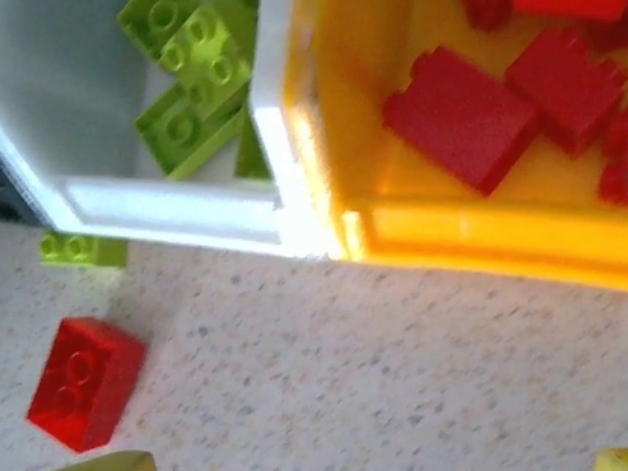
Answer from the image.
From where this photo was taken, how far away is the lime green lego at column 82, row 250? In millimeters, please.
248 millimeters.
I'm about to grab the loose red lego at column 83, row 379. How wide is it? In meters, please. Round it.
0.04 meters.
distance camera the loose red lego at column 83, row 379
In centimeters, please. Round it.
24 centimeters.
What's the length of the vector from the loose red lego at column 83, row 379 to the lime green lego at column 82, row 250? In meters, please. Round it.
0.05 meters.
